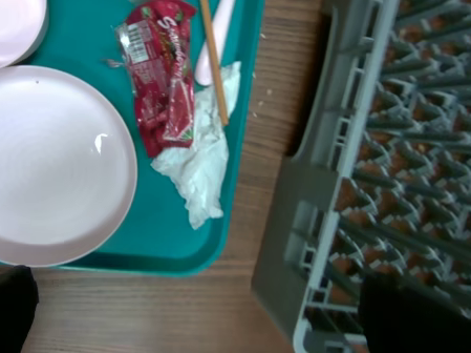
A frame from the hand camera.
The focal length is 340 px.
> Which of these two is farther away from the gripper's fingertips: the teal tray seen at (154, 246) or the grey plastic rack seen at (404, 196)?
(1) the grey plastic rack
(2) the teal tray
1
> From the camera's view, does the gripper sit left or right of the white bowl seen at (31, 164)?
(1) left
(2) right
2
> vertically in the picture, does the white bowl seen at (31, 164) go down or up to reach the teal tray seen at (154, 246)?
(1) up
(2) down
2
